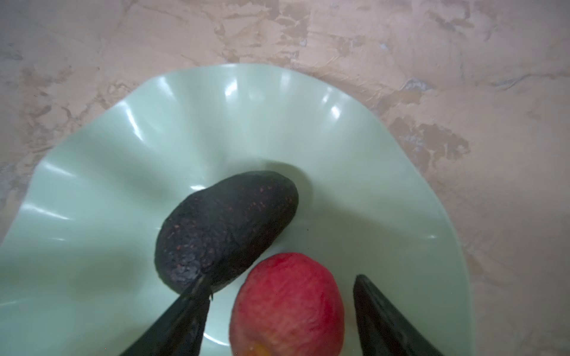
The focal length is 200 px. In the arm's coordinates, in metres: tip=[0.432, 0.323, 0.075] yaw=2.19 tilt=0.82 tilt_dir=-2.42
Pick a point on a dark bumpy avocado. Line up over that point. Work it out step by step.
Dark bumpy avocado: at (226, 223)
Going straight down, the gripper lands at: (280, 288)
Gap right in the image ≈ -0.029 m
Gap up in the image ≈ 0.029 m
Image right, in the arm's axes = (cos(yaw), sin(yaw)) = (cos(2.19), sin(2.19)) = (-0.580, 0.814)
Image up, in the arm's axes = (-sin(yaw), cos(yaw)) = (-0.814, -0.580)
Move = gap right × image right + gap up × image up = -0.029 × (-0.580, 0.814) + 0.029 × (-0.814, -0.580) = (-0.007, -0.040) m
Target = tip + move = (0.432, 0.323) + (-0.007, -0.040) = (0.425, 0.283) m
Distance to move = √((-0.007)² + (-0.040)²) = 0.041 m
Lined up before the move (within 0.02 m)? 0.041 ≥ 0.02, so no
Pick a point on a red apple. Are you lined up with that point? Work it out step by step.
Red apple: at (288, 313)
Going straight down, the gripper lands at: (280, 288)
Gap right in the image ≈ 0.004 m
Gap up in the image ≈ -0.009 m
Image right, in the arm's axes = (cos(yaw), sin(yaw)) = (cos(2.19), sin(2.19)) = (-0.580, 0.814)
Image up, in the arm's axes = (-sin(yaw), cos(yaw)) = (-0.814, -0.580)
Move = gap right × image right + gap up × image up = 0.004 × (-0.580, 0.814) + (-0.009) × (-0.814, -0.580) = (0.005, 0.008) m
Target = tip + move = (0.432, 0.323) + (0.005, 0.008) = (0.437, 0.331) m
Distance to move = √(0.005² + 0.008²) = 0.009 m
Lined up (within 0.02 m)? 0.009 < 0.02, so yes
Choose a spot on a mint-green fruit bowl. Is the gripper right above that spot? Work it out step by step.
Mint-green fruit bowl: at (206, 124)
Going straight down, the gripper lands at: (280, 288)
Gap right in the image ≈ -0.052 m
Gap up in the image ≈ 0.095 m
Image right, in the arm's axes = (cos(yaw), sin(yaw)) = (cos(2.19), sin(2.19)) = (-0.580, 0.814)
Image up, in the arm's axes = (-sin(yaw), cos(yaw)) = (-0.814, -0.580)
Move = gap right × image right + gap up × image up = -0.052 × (-0.580, 0.814) + 0.095 × (-0.814, -0.580) = (-0.047, -0.097) m
Target = tip + move = (0.432, 0.323) + (-0.047, -0.097) = (0.385, 0.226) m
Distance to move = √((-0.047)² + (-0.097)²) = 0.108 m
Lined up (within 0.02 m)? 0.108 ≥ 0.02, so no
